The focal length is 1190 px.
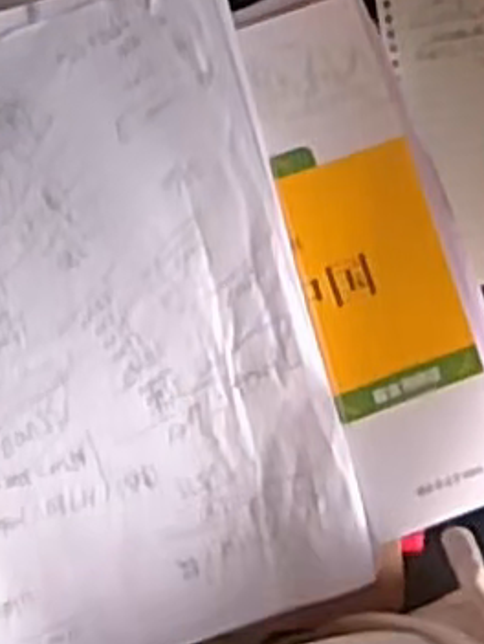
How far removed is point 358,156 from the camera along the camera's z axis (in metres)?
0.569

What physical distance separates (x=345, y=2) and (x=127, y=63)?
0.114 m

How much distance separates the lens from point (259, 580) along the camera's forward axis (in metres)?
0.555

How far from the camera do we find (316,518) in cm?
55.1

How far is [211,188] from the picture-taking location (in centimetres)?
55.3

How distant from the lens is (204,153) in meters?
0.553

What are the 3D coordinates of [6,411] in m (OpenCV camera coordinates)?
(-0.109, 0.041, 0.549)

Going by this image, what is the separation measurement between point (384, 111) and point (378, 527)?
0.203 metres

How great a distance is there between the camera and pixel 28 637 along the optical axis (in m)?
0.553

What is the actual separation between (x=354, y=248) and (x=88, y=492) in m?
0.171

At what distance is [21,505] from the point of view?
0.553 meters

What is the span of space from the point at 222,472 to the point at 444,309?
0.134 m

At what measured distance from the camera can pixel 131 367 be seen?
21.75 inches

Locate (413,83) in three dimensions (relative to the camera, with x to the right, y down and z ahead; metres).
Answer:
(0.097, -0.135, 0.669)

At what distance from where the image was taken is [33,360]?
0.549 m

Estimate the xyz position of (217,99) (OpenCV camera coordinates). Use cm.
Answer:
(-1.2, -10.3, 55.2)

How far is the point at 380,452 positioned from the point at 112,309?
148 millimetres

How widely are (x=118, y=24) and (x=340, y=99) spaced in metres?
0.113
